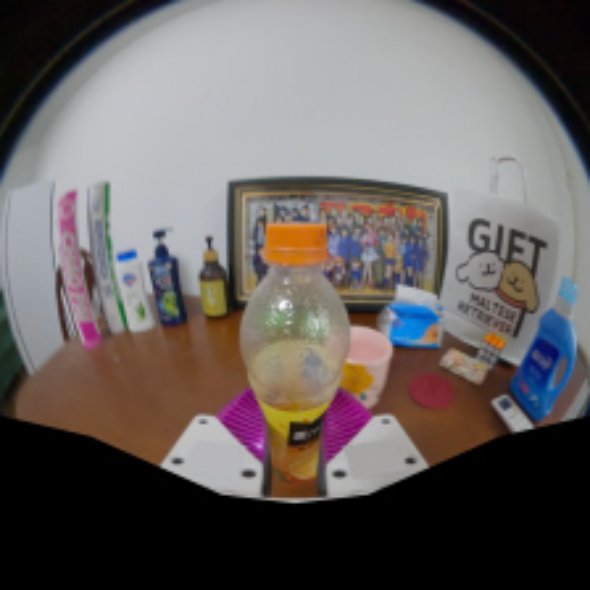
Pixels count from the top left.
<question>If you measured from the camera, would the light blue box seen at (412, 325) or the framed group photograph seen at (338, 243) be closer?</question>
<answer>The light blue box</answer>
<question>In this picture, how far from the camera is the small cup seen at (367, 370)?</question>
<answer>10.5 in</answer>
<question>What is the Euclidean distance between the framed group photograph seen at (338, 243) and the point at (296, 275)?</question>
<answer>20.5 in</answer>
